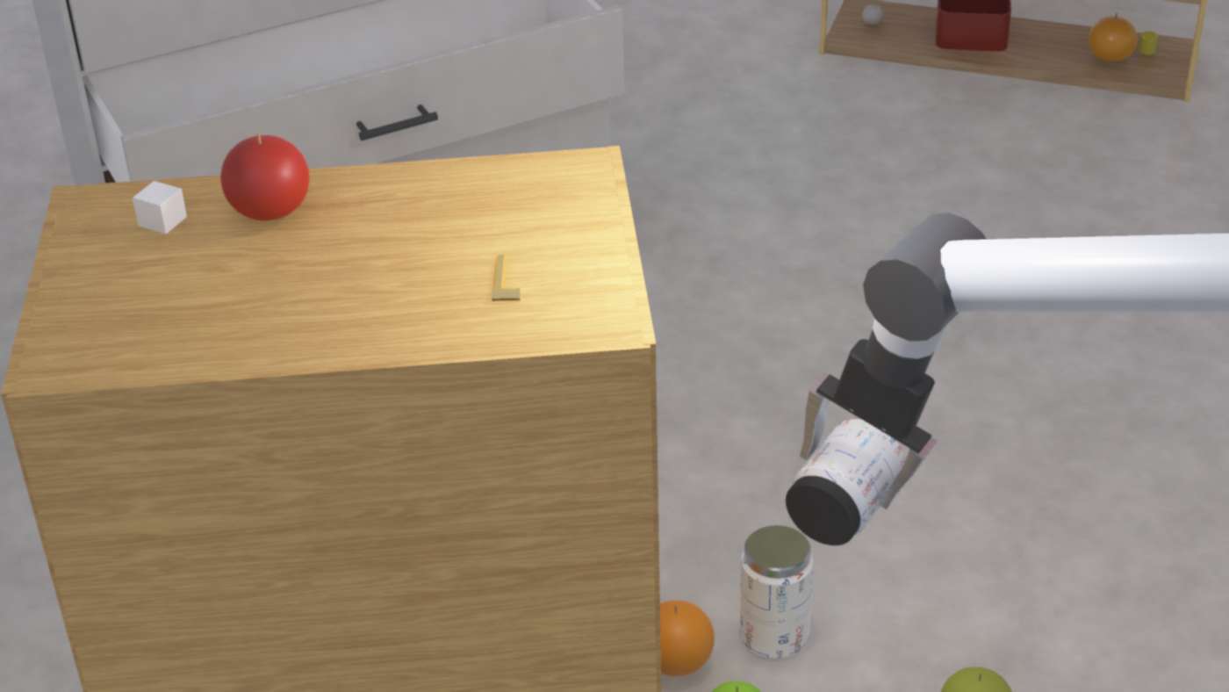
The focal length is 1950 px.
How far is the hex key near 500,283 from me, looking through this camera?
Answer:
~5.2 feet.
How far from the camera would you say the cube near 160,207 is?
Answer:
~5.4 feet.
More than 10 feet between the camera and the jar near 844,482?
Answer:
No.
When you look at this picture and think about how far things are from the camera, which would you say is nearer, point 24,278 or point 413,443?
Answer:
Point 413,443.
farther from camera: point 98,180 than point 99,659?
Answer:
Yes.
